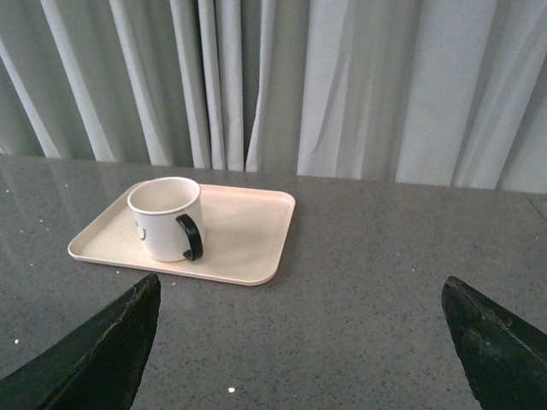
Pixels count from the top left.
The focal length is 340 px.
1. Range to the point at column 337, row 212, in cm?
57.7
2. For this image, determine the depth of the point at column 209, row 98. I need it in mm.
613
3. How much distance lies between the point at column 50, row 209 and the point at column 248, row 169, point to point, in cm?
36.8
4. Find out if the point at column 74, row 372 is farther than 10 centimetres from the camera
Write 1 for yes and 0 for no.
0
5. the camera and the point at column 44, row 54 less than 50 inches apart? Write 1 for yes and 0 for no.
1
